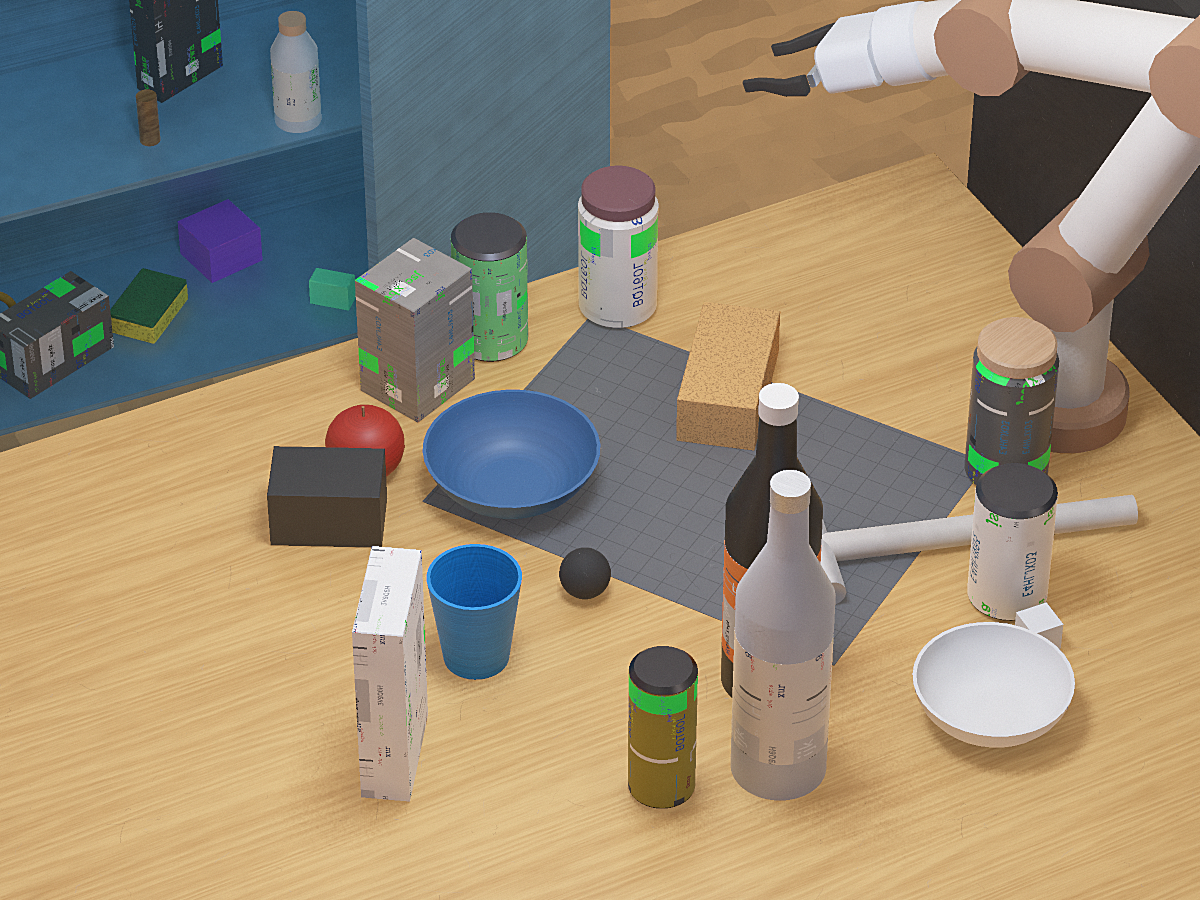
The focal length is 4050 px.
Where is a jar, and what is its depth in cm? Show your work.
Location: (1011, 396)
Opposite edges: (1007, 463), (1019, 317)
Size in the image = √((1019 − 1007)² + (463 − 317)²) = 146 px
Actual size ≈ 12.4 cm
Depth = focal length × actual size ÷ size in the image = 4050 × 12.4 ÷ 146 = 344.0 cm
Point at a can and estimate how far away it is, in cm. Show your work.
Location: (495, 282)
Opposite edges: (488, 212), (491, 361)
Size in the image = √((491 − 488)² + (361 − 212)²) = 149 px
Actual size ≈ 13.3 cm
Depth = focal length × actual size ÷ size in the image = 4050 × 13.3 ÷ 149 = 361.5 cm
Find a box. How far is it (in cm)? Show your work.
Location: (327, 496)
Opposite edges: (267, 495), (386, 498)
Size in the image = √((386 − 267)² + (498 − 495)²) = 119 px
Actual size ≈ 9.9 cm
Depth = focal length × actual size ÷ size in the image = 4050 × 9.9 ÷ 119 = 336.9 cm
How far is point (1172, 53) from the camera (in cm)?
314.9
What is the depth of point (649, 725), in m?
3.102
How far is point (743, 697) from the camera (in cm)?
311.8
